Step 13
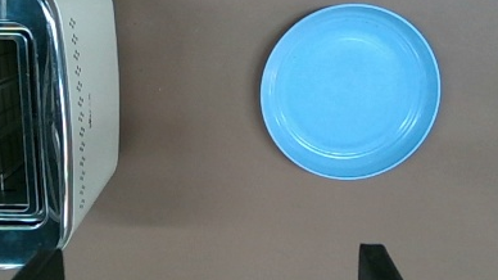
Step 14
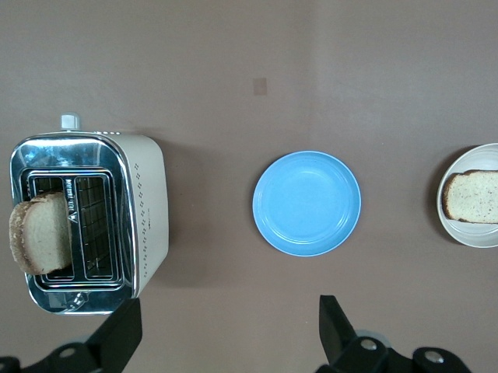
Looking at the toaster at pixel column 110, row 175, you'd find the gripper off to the right in this shot.
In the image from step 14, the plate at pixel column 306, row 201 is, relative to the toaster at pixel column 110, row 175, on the right.
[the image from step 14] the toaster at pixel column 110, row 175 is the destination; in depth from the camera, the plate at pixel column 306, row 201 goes closer
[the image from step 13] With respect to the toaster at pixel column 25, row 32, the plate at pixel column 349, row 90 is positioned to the right in the frame.
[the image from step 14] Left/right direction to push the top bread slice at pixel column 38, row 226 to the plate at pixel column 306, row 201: right.
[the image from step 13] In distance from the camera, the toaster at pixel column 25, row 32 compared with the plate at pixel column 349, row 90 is closer.
